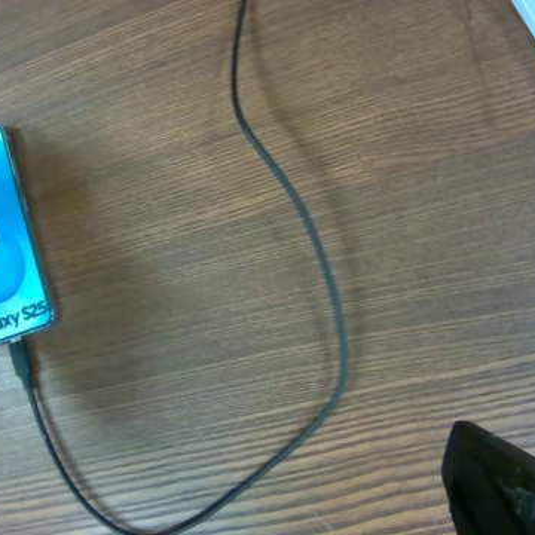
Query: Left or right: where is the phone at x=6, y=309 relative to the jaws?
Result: left
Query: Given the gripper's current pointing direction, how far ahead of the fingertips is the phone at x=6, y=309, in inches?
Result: around 8.3 in
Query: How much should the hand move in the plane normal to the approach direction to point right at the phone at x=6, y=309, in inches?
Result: left by 5.5 in, then down by 3.6 in
